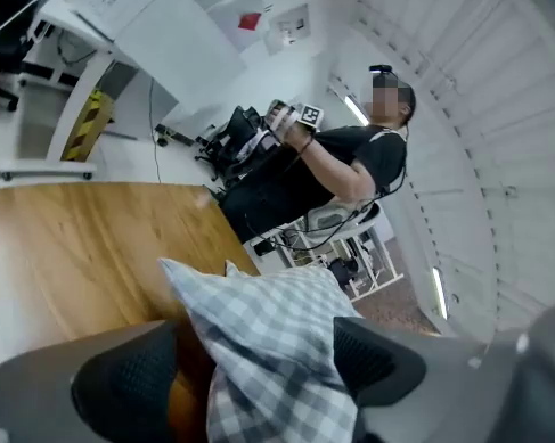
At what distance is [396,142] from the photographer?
0.579 meters

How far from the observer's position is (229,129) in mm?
2096

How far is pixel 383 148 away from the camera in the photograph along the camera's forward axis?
57.0 cm

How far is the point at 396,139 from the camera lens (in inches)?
22.89

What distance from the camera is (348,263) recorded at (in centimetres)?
209.6

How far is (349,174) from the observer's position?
0.553 m

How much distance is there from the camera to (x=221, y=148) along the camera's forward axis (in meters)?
2.275

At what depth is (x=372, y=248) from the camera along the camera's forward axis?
305.5 cm
